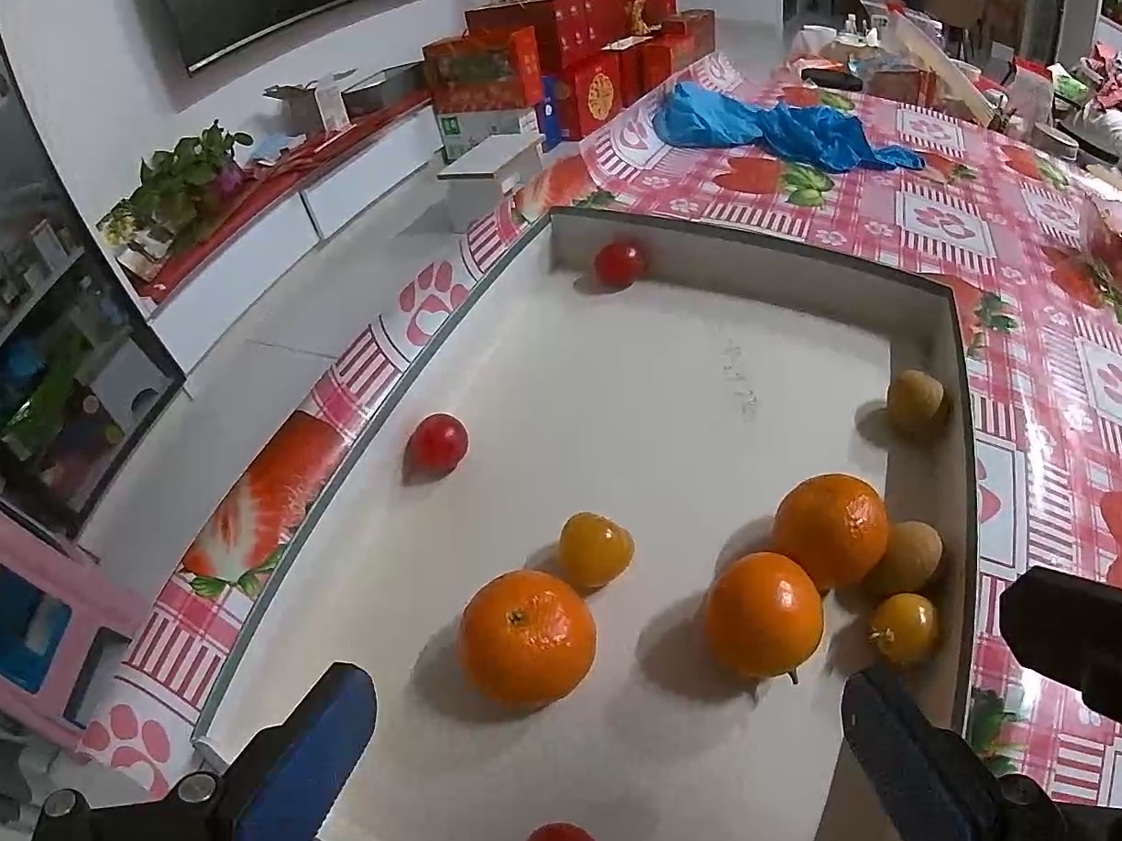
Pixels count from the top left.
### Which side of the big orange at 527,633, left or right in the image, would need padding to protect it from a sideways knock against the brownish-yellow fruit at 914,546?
right

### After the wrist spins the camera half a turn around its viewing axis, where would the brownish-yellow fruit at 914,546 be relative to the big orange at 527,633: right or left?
left

